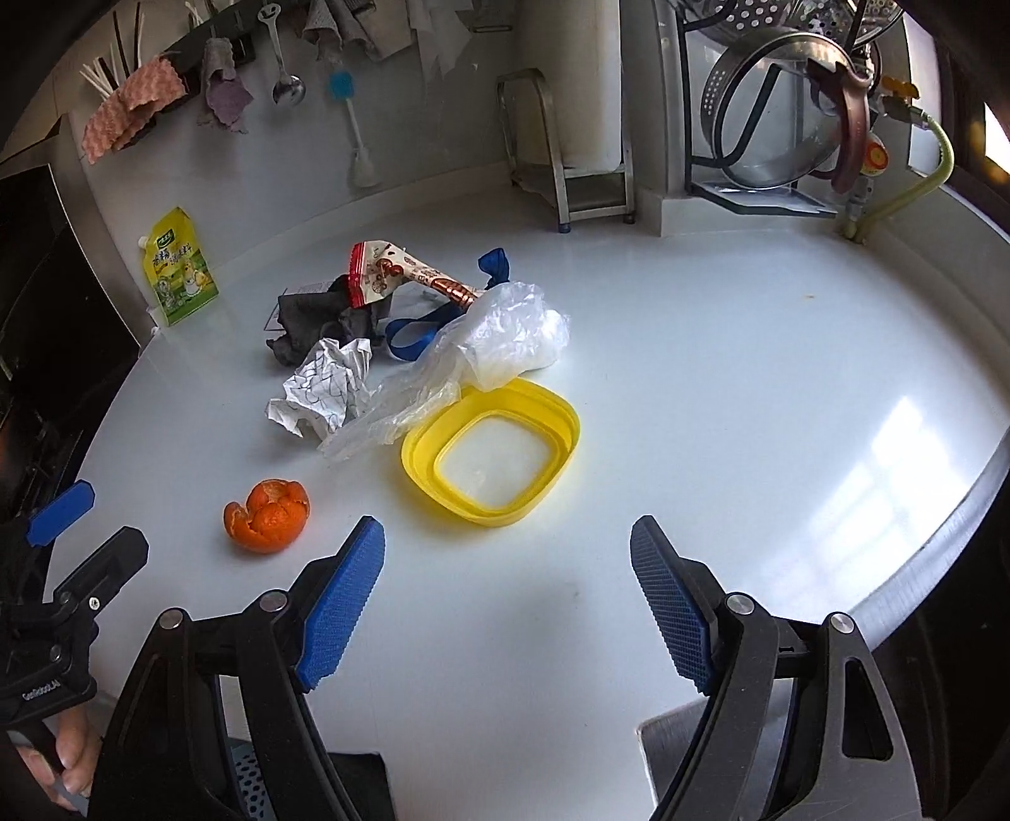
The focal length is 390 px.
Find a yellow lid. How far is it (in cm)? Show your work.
Location: (524, 403)
Endpoints: (442, 504), (541, 387)
Apparent span = sqrt((541 - 442)**2 + (504 - 387)**2) = 153 px
Real span ~ 7.2 cm
Depth = focal length * real span / apparent span = 390 * 7.2 / 153 = 18.4 cm
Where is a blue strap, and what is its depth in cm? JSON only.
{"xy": [492, 263], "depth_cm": 24.0}
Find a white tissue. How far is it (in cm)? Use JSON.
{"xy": [324, 395], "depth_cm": 18.5}
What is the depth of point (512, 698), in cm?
11.6
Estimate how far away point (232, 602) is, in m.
0.151
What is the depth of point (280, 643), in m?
0.061
